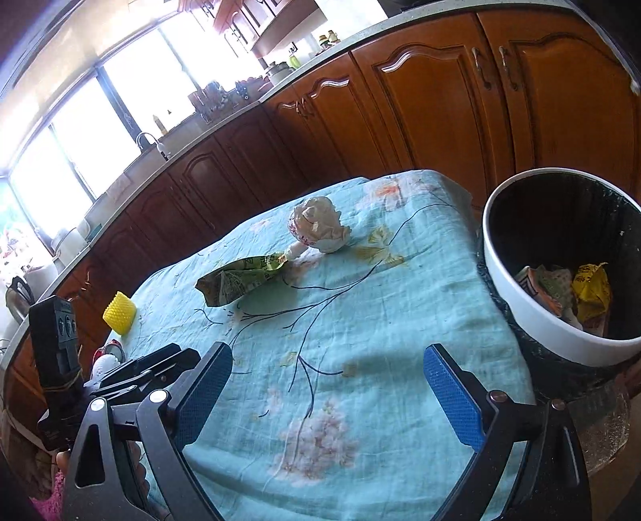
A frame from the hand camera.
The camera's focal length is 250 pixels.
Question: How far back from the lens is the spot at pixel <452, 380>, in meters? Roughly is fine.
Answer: ~0.08 m

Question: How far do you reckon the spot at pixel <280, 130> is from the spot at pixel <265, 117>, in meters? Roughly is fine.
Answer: ~0.14 m

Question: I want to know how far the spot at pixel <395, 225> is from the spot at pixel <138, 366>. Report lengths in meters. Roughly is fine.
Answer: ~0.31 m

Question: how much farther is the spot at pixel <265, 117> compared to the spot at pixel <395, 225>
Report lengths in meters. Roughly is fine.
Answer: ~1.05 m

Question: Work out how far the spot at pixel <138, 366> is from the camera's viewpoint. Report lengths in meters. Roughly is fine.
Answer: ~0.19 m

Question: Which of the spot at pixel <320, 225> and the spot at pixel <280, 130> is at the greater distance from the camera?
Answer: the spot at pixel <280, 130>

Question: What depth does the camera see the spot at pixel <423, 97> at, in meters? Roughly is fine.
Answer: ~0.54 m

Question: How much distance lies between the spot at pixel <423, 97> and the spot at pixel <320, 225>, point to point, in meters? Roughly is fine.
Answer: ~0.62 m

